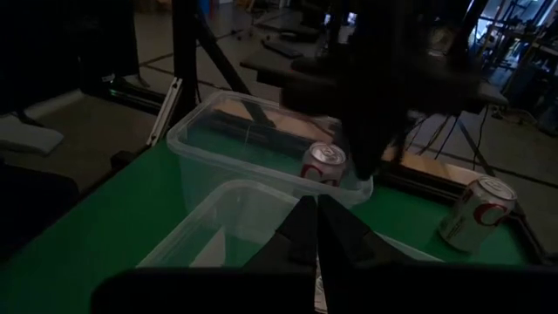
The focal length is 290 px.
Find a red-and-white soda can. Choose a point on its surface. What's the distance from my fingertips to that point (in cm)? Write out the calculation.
Where the fingertips would meet: pixel (309, 206), depth ≈ 10.9 cm
Red-and-white soda can: pixel (485, 204), depth ≈ 42.6 cm
Ahead = object depth - fingertip depth = 42.6 - 10.9 = 31.7 cm
Right of the fingertips ≈ 29.7 cm
Down from the fingertips ≈ 5.2 cm
Straight-line distance = √(ahead² + right² + down²) = √(31.7² + 29.7² + 5.2²) = 43.7 cm
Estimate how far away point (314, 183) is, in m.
0.33
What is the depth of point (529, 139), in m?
3.31
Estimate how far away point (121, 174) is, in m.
0.49
